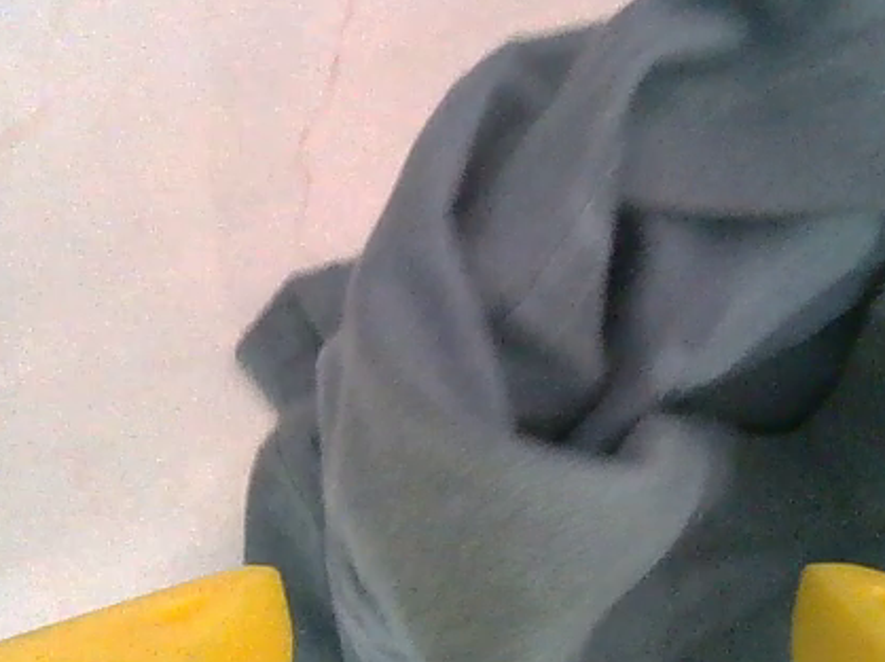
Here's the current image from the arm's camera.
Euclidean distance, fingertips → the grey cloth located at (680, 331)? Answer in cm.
Around 3.8 cm.
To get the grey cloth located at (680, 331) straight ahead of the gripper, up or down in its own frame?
Up.
